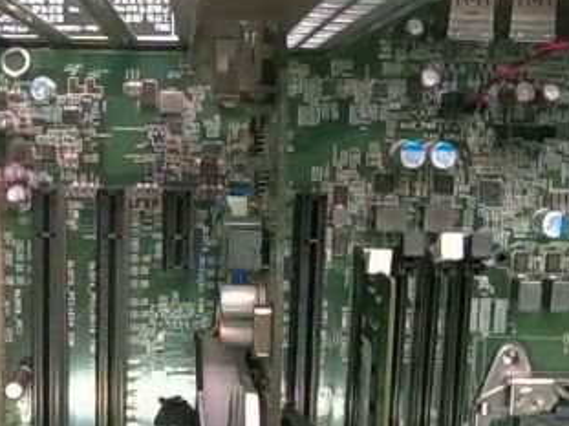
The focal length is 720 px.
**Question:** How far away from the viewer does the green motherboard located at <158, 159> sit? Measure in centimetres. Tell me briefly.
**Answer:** About 22 cm from the camera.

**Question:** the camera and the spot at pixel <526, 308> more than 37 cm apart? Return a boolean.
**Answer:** false

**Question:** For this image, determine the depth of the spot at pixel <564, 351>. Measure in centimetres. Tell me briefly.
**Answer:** The depth is 25 cm.

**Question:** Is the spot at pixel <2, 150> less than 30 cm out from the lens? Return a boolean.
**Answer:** true

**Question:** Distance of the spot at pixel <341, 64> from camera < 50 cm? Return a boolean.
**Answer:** true

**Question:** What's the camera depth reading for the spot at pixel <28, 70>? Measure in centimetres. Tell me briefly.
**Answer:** The depth is 22 cm.

